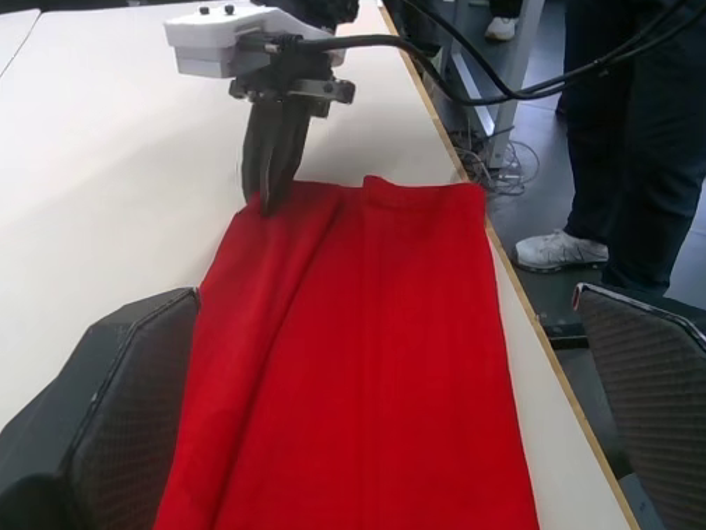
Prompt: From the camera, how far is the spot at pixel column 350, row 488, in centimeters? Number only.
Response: 23.2

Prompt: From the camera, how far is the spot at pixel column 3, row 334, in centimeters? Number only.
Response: 30.1

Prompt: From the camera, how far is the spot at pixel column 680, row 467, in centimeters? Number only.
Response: 7.5

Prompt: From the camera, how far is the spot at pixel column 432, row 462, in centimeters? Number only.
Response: 23.7

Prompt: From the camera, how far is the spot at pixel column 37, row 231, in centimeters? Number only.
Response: 36.2

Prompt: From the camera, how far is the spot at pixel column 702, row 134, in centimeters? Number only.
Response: 87.5

